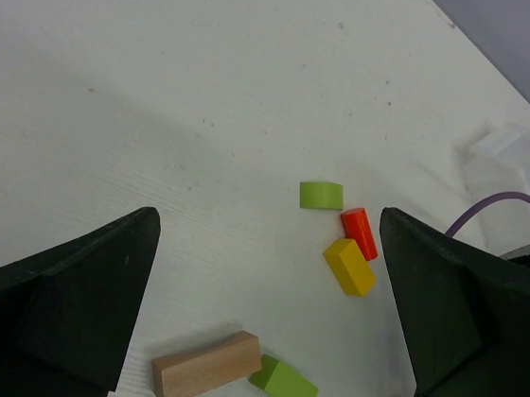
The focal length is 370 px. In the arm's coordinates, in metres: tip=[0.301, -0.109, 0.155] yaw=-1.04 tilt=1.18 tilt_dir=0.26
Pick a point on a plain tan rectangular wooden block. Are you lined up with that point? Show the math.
Plain tan rectangular wooden block: pixel (184, 373)
Going straight down, the gripper lands at: (161, 250)
Error right in the picture ≈ 0.017 m
Error up in the picture ≈ -0.083 m
Picture right, in the arm's axes = (cos(yaw), sin(yaw)) = (cos(-1.04), sin(-1.04)) = (0.506, -0.862)
Picture up, in the arm's axes = (-sin(yaw), cos(yaw)) = (0.862, 0.506)
Move = error right * picture right + error up * picture up = 0.017 * (0.506, -0.862) + (-0.083) * (0.862, 0.506) = (-0.063, -0.057) m
Goal = tip + move = (0.301, -0.109) + (-0.063, -0.057) = (0.238, -0.166) m
Length of the move = sqrt((-0.063)^2 + (-0.057)^2) = 0.085 m
Lined up (within 0.02 m)? 0.085 >= 0.02, so no
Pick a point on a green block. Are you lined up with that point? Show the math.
Green block: pixel (316, 194)
Going straight down, the gripper lands at: (161, 250)
Error right in the picture ≈ 0.138 m
Error up in the picture ≈ 0.056 m
Picture right, in the arm's axes = (cos(yaw), sin(yaw)) = (cos(-1.04), sin(-1.04)) = (0.506, -0.862)
Picture up, in the arm's axes = (-sin(yaw), cos(yaw)) = (0.862, 0.506)
Move = error right * picture right + error up * picture up = 0.138 * (0.506, -0.862) + 0.056 * (0.862, 0.506) = (0.118, -0.091) m
Goal = tip + move = (0.301, -0.109) + (0.118, -0.091) = (0.419, -0.200) m
Length of the move = sqrt(0.118^2 + (-0.091)^2) = 0.149 m
Lined up (within 0.02 m)? 0.149 >= 0.02, so no
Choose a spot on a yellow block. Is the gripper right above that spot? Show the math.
Yellow block: pixel (352, 271)
Going straight down, the gripper lands at: (161, 250)
Error right in the picture ≈ 0.172 m
Error up in the picture ≈ -0.017 m
Picture right, in the arm's axes = (cos(yaw), sin(yaw)) = (cos(-1.04), sin(-1.04)) = (0.506, -0.862)
Picture up, in the arm's axes = (-sin(yaw), cos(yaw)) = (0.862, 0.506)
Move = error right * picture right + error up * picture up = 0.172 * (0.506, -0.862) + (-0.017) * (0.862, 0.506) = (0.072, -0.157) m
Goal = tip + move = (0.301, -0.109) + (0.072, -0.157) = (0.373, -0.266) m
Length of the move = sqrt(0.072^2 + (-0.157)^2) = 0.173 m
Lined up (within 0.02 m)? 0.173 >= 0.02, so no
